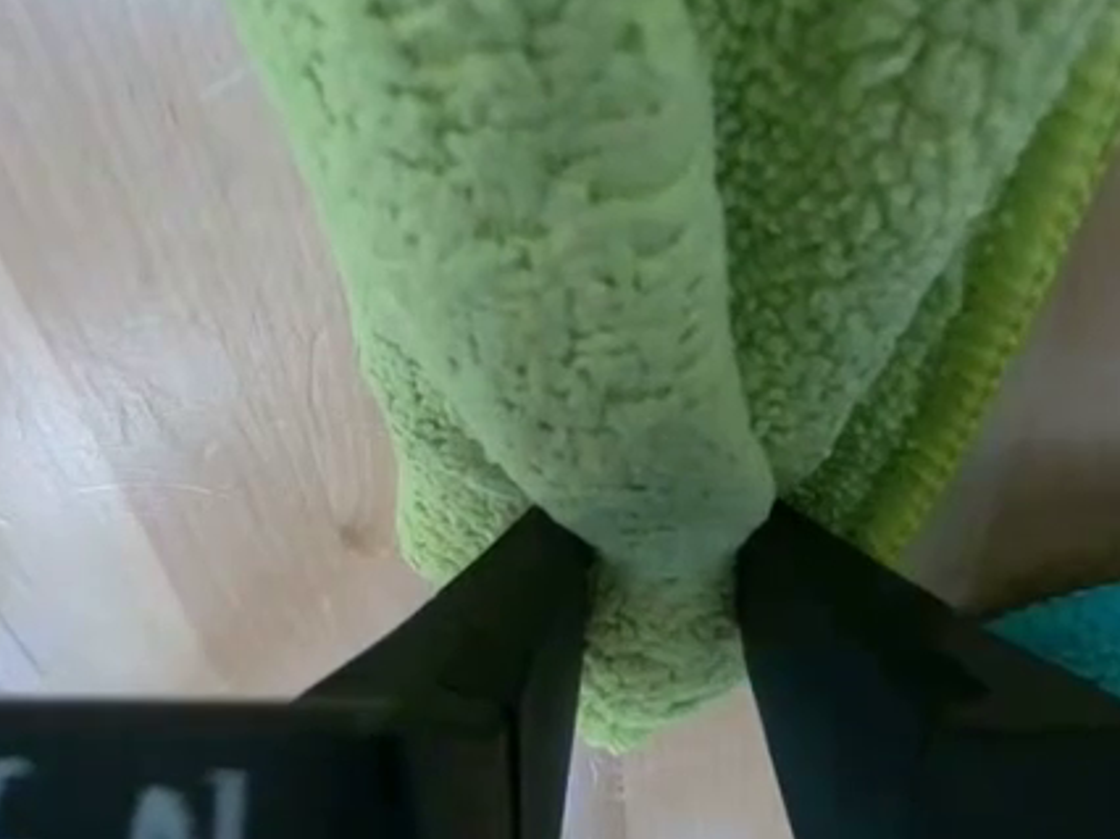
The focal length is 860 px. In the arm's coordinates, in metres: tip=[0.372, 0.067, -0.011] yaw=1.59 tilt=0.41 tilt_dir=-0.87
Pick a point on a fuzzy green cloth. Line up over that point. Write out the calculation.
Fuzzy green cloth: at (703, 159)
Going straight down, the gripper lands at: (664, 554)
Error right in the image ≈ 0.002 m
Error up in the image ≈ 0.055 m
Image right, in the arm's axes = (cos(yaw), sin(yaw)) = (cos(1.59), sin(1.59)) = (-0.019, 1.000)
Image up, in the arm's axes = (-sin(yaw), cos(yaw)) = (-1.000, -0.019)
Move = error right × image right + error up × image up = 0.002 × (-0.019, 1.000) + 0.055 × (-1.000, -0.019) = (-0.055, 0.001) m
Goal = tip + move = (0.372, 0.067) + (-0.055, 0.001) = (0.317, 0.068) m
Distance to move = √((-0.055)² + 0.001²) = 0.055 m
Already lined up (within 0.02 m)? 0.055 ≥ 0.02, so no
